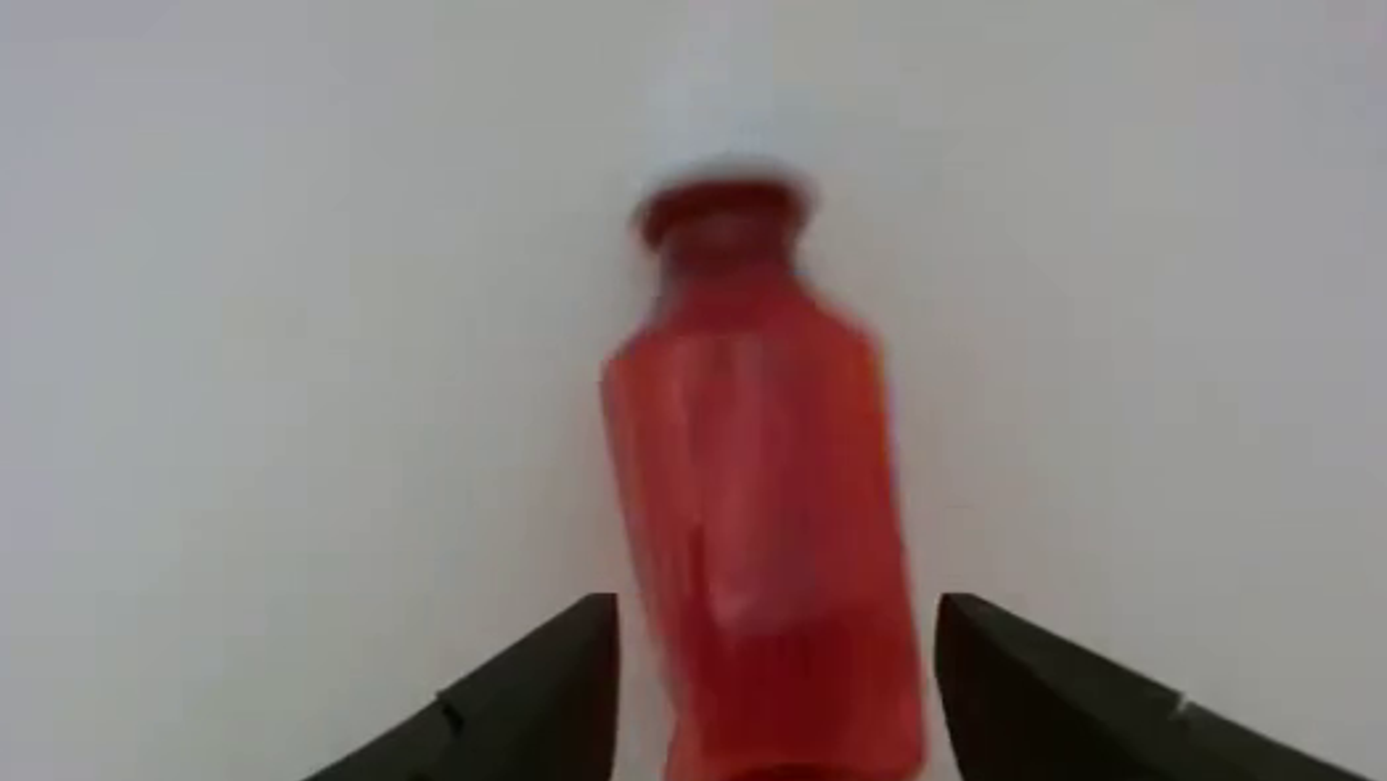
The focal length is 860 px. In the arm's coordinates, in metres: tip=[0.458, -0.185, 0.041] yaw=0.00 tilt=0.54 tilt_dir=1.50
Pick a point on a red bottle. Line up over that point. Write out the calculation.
Red bottle: pixel (763, 541)
Where the gripper would land: (779, 628)
Gap right in the image: about -0.003 m
Gap up in the image: about 0.010 m
Image right, in the arm's axes = (cos(yaw), sin(yaw)) = (cos(0.00), sin(0.00)) = (1.000, 0.000)
Image up, in the arm's axes = (-sin(yaw), cos(yaw)) = (0.000, 1.000)
Move = gap right * image right + gap up * image up = -0.003 * (1.000, 0.000) + 0.010 * (0.000, 1.000) = (-0.003, 0.010) m
Target = tip + move = (0.458, -0.185) + (-0.003, 0.010) = (0.455, -0.175) m
Length of the move = sqrt((-0.003)^2 + 0.010^2) = 0.010 m
Lined up already (within 0.02 m)? 0.010 < 0.02, so yes
